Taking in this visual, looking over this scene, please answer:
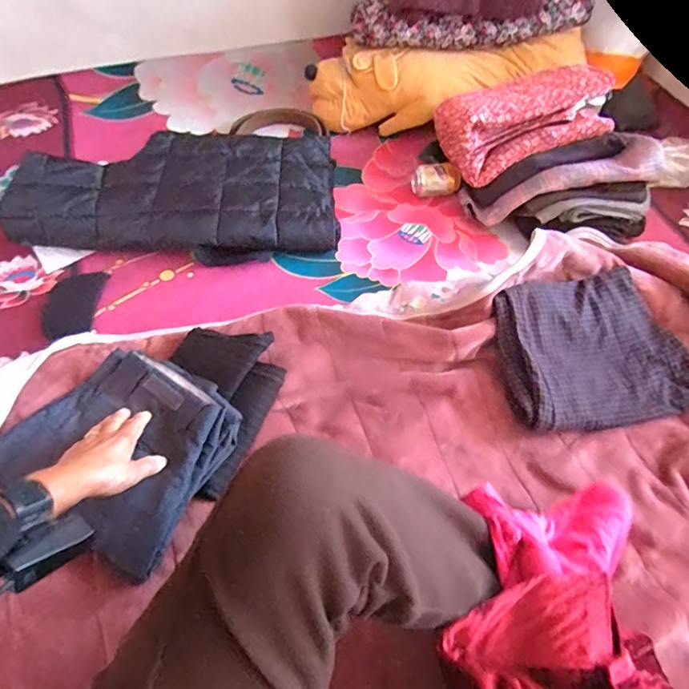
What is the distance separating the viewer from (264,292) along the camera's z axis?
878mm

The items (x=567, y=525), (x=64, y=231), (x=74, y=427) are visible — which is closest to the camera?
(x=567, y=525)

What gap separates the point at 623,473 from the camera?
2.217 feet

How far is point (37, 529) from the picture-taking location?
425 millimetres

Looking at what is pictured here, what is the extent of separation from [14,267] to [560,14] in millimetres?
1240

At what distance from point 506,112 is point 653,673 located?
2.878 feet

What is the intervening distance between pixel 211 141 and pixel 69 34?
2.039 feet

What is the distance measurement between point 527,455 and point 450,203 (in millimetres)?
561

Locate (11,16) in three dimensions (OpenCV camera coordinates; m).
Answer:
(-0.775, -0.764, 1.097)

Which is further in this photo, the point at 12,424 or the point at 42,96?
the point at 42,96

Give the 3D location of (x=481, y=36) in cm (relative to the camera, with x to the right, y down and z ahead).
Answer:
(30.4, -68.2, 104.3)

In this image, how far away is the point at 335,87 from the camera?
1093mm

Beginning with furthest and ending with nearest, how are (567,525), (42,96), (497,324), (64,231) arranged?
1. (42,96)
2. (64,231)
3. (497,324)
4. (567,525)

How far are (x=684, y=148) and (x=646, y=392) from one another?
68.0 cm

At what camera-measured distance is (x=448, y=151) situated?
1.044 metres

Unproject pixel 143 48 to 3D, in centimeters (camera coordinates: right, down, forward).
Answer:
(-56.3, -82.7, 131.6)

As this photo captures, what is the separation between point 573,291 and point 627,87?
79.2 cm

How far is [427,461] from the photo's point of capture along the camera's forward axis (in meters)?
0.676

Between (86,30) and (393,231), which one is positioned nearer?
(393,231)

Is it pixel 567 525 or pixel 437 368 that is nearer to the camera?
pixel 567 525

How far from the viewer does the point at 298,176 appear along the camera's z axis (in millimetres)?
952

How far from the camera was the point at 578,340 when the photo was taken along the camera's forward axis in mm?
757

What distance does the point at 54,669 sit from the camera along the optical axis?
1.769ft
